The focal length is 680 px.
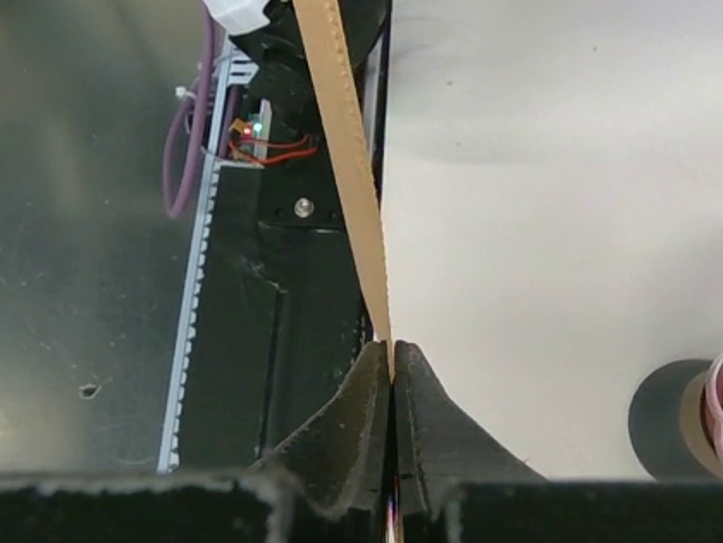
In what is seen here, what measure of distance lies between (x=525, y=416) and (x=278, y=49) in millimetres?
284

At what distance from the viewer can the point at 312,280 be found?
491 millimetres

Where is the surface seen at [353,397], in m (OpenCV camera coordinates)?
(-0.001, 0.020, 0.107)

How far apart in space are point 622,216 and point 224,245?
0.294 meters

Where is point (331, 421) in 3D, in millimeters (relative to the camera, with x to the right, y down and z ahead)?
(-4, 22, 97)

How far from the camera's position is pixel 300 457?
0.084 meters

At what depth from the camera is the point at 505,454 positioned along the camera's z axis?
8.5cm

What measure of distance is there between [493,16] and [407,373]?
0.492 metres

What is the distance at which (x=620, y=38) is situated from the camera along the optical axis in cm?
52.8

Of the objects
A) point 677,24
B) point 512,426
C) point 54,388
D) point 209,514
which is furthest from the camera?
point 677,24

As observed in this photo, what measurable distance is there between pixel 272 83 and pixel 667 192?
0.294 meters

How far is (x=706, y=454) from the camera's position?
352 millimetres

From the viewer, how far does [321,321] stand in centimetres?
48.2

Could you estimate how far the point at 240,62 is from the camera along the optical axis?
1.811 feet

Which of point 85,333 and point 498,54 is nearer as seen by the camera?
point 85,333

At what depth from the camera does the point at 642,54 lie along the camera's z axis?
20.54 inches

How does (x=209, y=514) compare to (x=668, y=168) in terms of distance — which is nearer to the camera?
(x=209, y=514)

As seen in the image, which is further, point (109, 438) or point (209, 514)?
point (109, 438)

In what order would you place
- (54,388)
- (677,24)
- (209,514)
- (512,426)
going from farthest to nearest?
(677,24) > (54,388) > (512,426) > (209,514)

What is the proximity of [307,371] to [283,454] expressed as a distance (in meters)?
0.390

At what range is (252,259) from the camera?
50.0cm

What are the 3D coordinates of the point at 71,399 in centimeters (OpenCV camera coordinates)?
(-20.4, 9.0, 48.3)

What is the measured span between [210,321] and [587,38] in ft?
1.204
